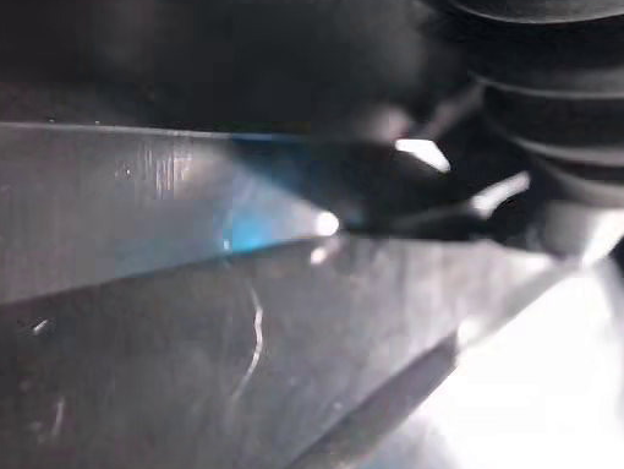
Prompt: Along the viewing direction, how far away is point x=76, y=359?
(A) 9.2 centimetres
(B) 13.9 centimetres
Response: (A) 9.2 centimetres

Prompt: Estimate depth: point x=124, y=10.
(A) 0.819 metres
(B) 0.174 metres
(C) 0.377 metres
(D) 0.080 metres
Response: (D) 0.080 metres

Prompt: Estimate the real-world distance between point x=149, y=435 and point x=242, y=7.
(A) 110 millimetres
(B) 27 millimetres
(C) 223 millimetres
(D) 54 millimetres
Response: (A) 110 millimetres

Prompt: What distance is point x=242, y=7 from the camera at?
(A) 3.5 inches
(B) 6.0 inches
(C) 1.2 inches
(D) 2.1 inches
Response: (A) 3.5 inches

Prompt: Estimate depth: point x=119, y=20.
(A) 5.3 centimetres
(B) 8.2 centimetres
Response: (B) 8.2 centimetres

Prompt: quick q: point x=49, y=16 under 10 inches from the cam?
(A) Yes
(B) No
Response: (A) Yes

